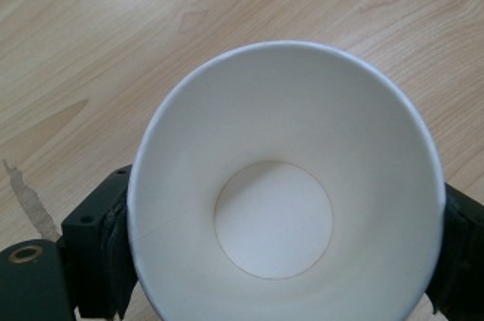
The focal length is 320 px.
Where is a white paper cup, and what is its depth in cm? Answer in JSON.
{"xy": [288, 183], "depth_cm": 13.6}
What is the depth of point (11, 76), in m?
0.178
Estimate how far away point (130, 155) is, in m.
0.165
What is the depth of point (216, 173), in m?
0.125
